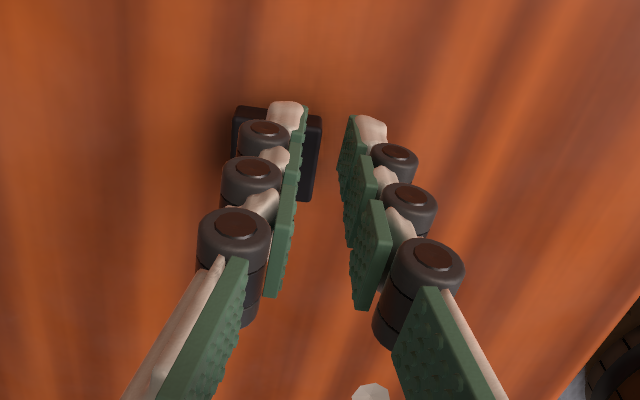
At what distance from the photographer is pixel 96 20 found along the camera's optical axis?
162 mm

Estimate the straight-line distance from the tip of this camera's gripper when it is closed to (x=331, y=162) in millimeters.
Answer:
44

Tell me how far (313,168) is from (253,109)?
3.2 centimetres

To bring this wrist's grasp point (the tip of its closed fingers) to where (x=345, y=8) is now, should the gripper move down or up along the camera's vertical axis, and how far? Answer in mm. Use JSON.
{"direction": "up", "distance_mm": 55}

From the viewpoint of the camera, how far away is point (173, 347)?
0.222 feet

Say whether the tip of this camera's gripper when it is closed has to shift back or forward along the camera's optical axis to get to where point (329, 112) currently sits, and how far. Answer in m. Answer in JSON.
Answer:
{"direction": "forward", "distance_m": 0.032}

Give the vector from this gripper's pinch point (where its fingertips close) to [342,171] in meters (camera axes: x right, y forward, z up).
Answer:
(0.007, 0.008, -0.002)

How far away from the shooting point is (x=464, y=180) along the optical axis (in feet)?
0.650

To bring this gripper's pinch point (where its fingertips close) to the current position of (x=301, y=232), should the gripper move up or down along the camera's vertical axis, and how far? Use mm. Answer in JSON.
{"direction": "down", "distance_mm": 27}

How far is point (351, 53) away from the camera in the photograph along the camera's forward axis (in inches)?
6.63

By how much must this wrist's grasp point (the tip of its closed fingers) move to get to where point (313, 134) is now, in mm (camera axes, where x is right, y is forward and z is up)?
(-3, 22, 12)

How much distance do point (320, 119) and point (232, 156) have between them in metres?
0.037

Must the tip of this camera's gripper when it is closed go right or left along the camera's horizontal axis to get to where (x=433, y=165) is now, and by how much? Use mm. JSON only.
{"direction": "right", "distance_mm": 47}

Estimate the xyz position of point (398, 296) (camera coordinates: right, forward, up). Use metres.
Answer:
(0.017, 0.097, -0.020)

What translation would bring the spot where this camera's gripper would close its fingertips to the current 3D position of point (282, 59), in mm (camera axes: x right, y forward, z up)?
(-15, 20, 40)

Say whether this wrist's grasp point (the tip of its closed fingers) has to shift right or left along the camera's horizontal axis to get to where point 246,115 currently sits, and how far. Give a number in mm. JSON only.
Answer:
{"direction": "left", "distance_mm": 28}

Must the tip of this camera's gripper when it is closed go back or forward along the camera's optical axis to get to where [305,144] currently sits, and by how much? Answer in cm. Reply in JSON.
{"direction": "forward", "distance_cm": 2.4}

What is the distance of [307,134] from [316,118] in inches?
0.40

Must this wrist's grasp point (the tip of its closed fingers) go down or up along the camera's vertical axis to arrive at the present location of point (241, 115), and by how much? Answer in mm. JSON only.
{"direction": "up", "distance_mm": 19}

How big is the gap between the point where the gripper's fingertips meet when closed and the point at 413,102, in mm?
53
